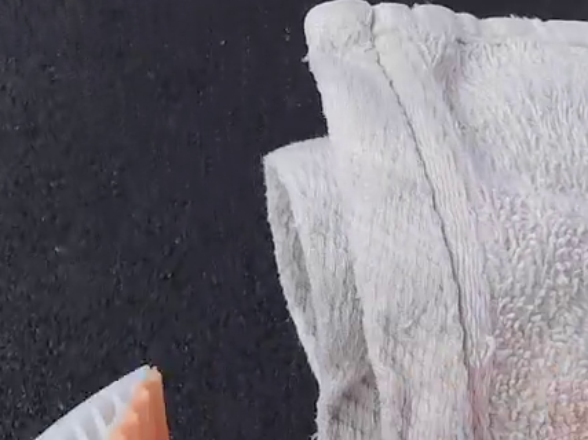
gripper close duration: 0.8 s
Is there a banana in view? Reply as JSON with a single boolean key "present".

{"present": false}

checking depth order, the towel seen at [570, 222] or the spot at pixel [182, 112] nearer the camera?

The towel seen at [570, 222] sits closer.

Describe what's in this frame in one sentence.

A folded white terry towel with a stitched hem lies on a dark, textured surface, with part of an orange and white ribbed piece, likely a gripper finger, at the lower left.

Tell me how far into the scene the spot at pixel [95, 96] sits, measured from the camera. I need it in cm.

Depth: 17.2 cm.

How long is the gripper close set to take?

0.8 s

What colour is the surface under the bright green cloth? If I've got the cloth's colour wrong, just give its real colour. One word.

White

